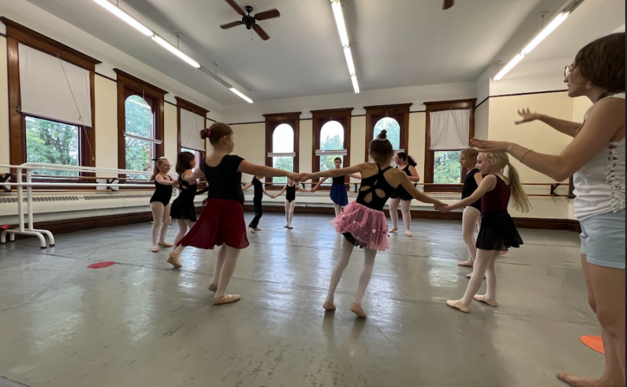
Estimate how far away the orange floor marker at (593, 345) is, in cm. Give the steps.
Edge pixels: (579, 337), (603, 349)
Actual size across the line of sight ~ 15.2 cm
Apparent size = sqrt((603 - 579)**2 + (349 - 337)**2) = 27 px
Focal length ~ 260 px
Depth = focal length * actual size / apparent size = 260 * 15.2 / 27 = 146.4 cm
